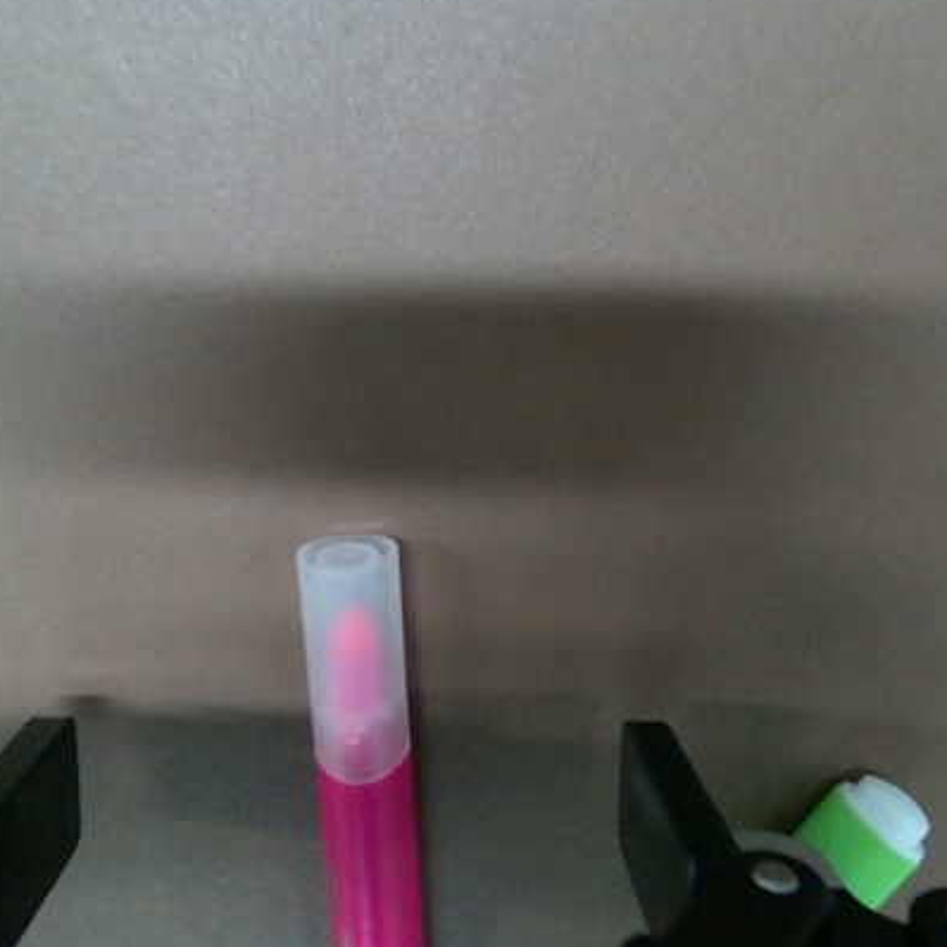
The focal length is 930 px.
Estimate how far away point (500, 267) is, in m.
0.13
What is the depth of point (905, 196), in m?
0.13
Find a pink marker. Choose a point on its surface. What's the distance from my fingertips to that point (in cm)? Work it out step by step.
Where the fingertips would meet: at (351, 742), depth ≈ 16.4 cm
Pink marker: at (350, 574), depth ≈ 13.8 cm
Forward = object depth − fingertip depth = 13.8 − 16.4 = -2.6 cm
Right of the fingertips ≈ 0.2 cm
Down from the fingertips ≈ -3.5 cm
Distance = √(forward² + right² + down²) = √((-2.6)² + 0.2² + (-3.5)²) = 4.4 cm
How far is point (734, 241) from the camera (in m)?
0.13
